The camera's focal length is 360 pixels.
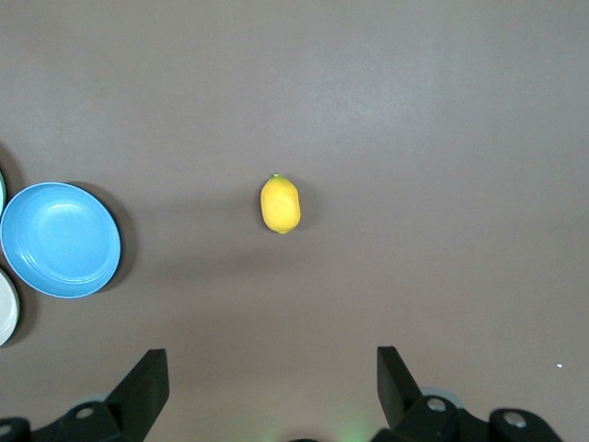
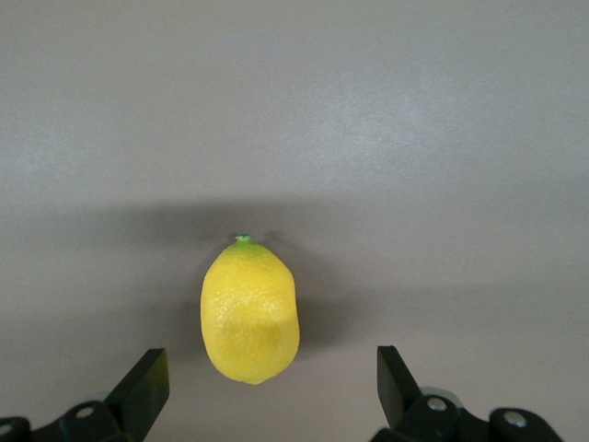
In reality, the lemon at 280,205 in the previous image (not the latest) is 59mm wide.
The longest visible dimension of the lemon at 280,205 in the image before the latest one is 95mm.
